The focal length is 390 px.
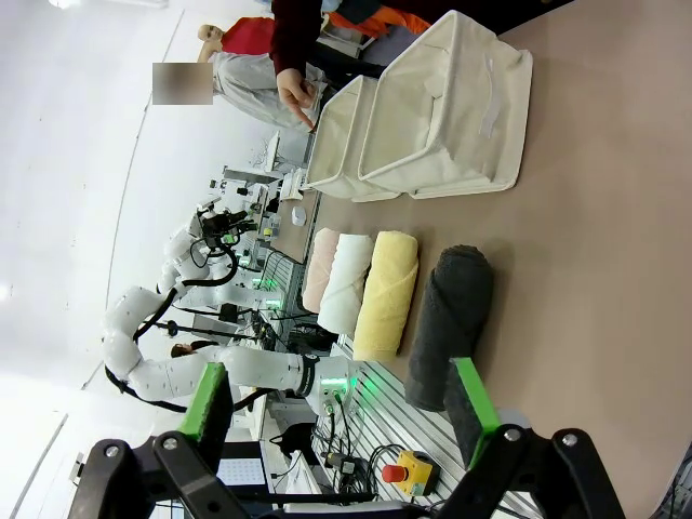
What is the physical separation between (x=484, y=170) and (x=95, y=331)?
5.117m

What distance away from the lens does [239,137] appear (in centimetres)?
451.8

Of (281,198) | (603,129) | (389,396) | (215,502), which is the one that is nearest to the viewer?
(215,502)

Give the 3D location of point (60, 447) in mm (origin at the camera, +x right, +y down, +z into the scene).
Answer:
(-2468, 1549, 2472)

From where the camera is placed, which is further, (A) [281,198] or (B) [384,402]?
(A) [281,198]

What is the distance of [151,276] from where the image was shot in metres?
4.482

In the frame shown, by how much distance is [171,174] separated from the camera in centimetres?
440.2

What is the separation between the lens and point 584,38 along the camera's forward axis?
0.368m

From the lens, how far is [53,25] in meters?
3.346

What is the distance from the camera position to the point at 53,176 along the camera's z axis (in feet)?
12.443

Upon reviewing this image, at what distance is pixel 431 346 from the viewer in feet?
1.533

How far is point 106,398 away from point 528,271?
172.63 inches

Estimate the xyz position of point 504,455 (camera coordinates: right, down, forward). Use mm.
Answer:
(39, 46, 84)

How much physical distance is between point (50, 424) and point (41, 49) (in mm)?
4516

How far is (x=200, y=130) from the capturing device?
439.3cm

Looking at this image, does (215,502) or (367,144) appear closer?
(215,502)

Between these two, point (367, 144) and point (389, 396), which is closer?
point (367, 144)

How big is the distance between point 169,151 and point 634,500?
5038 mm

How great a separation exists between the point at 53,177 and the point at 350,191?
477.5 cm

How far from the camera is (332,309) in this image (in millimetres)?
811

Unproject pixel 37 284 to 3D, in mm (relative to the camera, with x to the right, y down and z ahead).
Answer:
(-3897, 220, 3854)

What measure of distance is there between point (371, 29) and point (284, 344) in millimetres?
2873

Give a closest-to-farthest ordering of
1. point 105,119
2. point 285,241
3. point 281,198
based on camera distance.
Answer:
point 285,241 → point 281,198 → point 105,119
